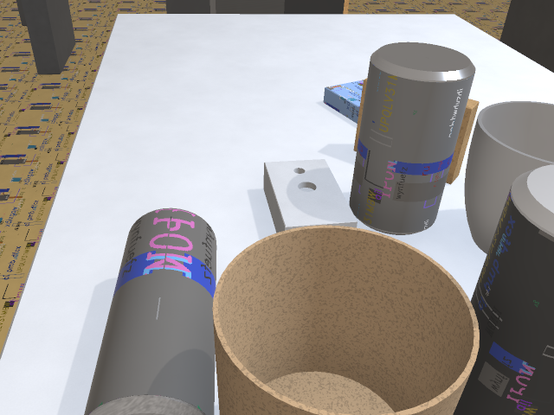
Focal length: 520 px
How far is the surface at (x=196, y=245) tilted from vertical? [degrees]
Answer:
52
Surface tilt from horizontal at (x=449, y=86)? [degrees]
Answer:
89
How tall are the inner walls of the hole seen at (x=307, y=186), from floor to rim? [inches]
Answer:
0.2
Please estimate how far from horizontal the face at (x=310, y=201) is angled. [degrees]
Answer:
0
